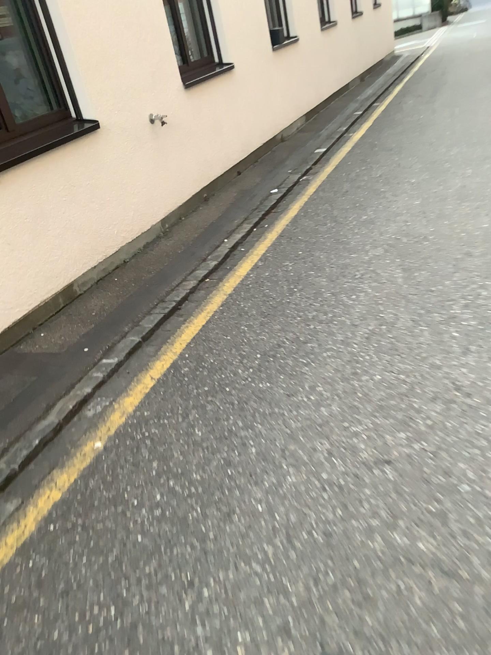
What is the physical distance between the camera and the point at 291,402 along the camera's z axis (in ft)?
7.34

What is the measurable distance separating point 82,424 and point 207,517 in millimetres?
873

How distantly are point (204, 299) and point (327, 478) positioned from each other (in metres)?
1.72

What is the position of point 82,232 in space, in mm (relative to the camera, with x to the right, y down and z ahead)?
(-1088, -586, 3641)

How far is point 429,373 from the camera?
2197 millimetres

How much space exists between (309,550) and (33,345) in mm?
2105

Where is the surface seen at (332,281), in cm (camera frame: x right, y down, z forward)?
(52, -23, 318)

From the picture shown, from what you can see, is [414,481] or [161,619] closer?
[161,619]

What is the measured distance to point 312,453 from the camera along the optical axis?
194 cm

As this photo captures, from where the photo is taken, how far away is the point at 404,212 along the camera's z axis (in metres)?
3.93

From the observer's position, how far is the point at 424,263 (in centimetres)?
311

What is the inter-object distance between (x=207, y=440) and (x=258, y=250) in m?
1.99

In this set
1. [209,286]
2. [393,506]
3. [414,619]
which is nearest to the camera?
[414,619]

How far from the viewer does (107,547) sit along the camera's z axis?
1.75m

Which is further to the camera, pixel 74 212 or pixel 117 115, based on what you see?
pixel 117 115

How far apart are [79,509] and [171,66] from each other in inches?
153

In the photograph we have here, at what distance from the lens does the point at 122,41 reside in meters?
4.03

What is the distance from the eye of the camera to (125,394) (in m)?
2.55

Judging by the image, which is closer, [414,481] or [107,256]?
[414,481]

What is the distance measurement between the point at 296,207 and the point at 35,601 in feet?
11.8

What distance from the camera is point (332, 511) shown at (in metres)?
1.69

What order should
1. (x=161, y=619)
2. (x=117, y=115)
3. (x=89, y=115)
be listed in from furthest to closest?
(x=117, y=115) > (x=89, y=115) > (x=161, y=619)

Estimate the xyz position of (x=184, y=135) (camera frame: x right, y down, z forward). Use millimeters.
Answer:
(-537, -1648, 4848)
